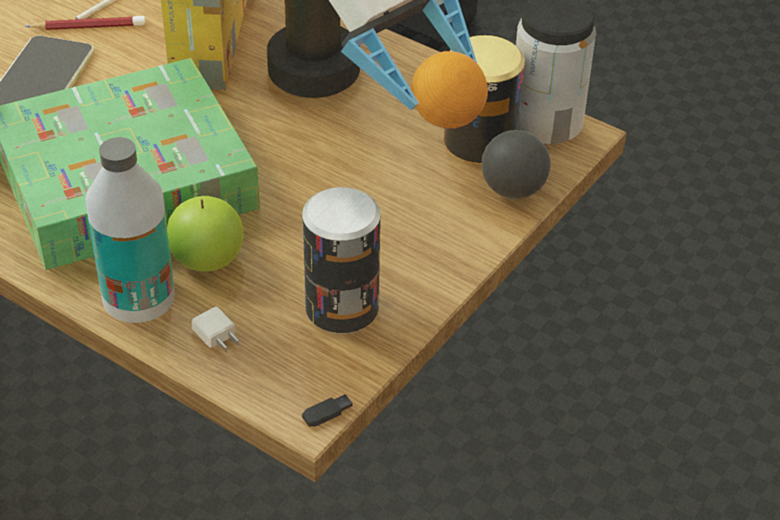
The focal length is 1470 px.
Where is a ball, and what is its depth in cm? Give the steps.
Location: (516, 164)
Opposite edges: (491, 140), (540, 188)
Apparent span = sqrt((540 - 491)**2 + (188 - 140)**2) = 69 px
Real span ~ 6.5 cm
Distance from the camera = focal length * real span / apparent span = 1470 * 6.5 / 69 = 138.5 cm
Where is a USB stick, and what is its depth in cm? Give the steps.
Location: (326, 410)
Opposite edges: (304, 420), (349, 399)
Apparent span = sqrt((349 - 304)**2 + (420 - 399)**2) = 50 px
Real span ~ 4.3 cm
Distance from the camera = focal length * real span / apparent span = 1470 * 4.3 / 50 = 126.4 cm
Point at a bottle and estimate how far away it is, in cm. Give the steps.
Location: (129, 236)
Opposite edges: (91, 235), (165, 223)
Apparent span = sqrt((165 - 91)**2 + (235 - 223)**2) = 75 px
Real span ~ 6.4 cm
Distance from the camera = focal length * real span / apparent span = 1470 * 6.4 / 75 = 125.4 cm
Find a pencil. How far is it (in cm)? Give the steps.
Location: (89, 23)
Opposite edges: (24, 26), (144, 20)
Apparent span = sqrt((144 - 24)**2 + (26 - 20)**2) = 120 px
Real span ~ 13.1 cm
Distance from the camera = focal length * real span / apparent span = 1470 * 13.1 / 120 = 160.5 cm
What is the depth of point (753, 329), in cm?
249.4
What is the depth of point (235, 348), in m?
1.287
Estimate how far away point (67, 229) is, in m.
1.330
